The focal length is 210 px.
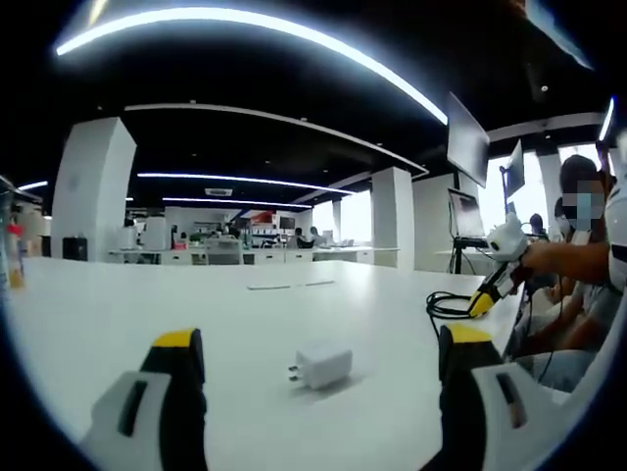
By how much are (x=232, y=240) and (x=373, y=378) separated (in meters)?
2.088

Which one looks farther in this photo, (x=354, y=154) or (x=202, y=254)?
(x=354, y=154)

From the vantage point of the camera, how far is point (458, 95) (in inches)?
73.17

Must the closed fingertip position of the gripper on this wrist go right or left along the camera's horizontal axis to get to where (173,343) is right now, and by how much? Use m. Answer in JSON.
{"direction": "left", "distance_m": 0.066}

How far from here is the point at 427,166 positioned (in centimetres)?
446.6

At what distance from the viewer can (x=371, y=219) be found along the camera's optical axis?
5.857 m

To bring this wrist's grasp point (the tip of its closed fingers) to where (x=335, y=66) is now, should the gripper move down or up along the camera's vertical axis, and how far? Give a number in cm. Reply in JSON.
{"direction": "up", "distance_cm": 201.1}

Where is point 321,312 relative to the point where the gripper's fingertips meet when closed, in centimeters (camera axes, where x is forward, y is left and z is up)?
(26.7, -1.2, -10.6)

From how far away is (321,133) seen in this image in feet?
11.021

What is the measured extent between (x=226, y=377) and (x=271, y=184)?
5.831 meters

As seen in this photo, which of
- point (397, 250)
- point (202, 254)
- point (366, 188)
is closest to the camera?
point (202, 254)

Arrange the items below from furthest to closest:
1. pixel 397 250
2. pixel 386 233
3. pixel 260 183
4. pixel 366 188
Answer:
pixel 366 188 > pixel 260 183 > pixel 386 233 > pixel 397 250

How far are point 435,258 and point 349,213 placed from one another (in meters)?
3.001

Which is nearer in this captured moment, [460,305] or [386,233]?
[460,305]

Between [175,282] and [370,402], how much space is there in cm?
69.9

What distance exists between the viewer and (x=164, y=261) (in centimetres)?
189.7

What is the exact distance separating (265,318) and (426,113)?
356.7 centimetres

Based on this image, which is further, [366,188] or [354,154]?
[366,188]

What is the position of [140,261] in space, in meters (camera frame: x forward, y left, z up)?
(2.096, 2.481, -0.391)

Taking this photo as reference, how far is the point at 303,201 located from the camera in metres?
6.596

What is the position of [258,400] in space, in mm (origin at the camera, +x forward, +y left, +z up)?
(135, 53, -150)

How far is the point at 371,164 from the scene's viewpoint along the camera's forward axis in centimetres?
470.8

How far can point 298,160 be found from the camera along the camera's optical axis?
436.0 cm

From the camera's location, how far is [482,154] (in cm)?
85.6

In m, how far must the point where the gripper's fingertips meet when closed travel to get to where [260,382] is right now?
0.121

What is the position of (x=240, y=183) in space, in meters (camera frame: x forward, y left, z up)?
(5.447, 2.159, 1.401)

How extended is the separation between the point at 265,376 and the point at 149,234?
2565 millimetres
